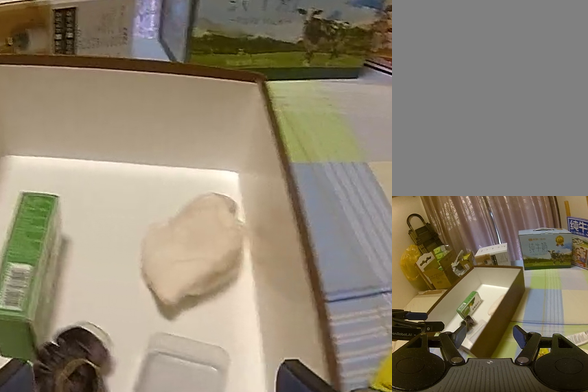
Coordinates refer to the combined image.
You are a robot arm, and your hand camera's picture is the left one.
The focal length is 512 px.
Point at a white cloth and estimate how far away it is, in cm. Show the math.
Location: (194, 255)
Edge pixels: (144, 282), (245, 222)
Apparent size = √((245 - 144)² + (282 - 222)²) = 117 px
Real size ≈ 8.5 cm
Distance from the camera = focal length · real size / apparent size = 512 · 8.5 / 117 = 37.2 cm
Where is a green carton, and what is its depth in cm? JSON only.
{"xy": [26, 272], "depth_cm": 32.1}
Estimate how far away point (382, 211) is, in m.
0.477
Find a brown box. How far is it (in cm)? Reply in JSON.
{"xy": [297, 220], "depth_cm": 30.0}
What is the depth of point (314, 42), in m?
0.586
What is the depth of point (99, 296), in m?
0.381
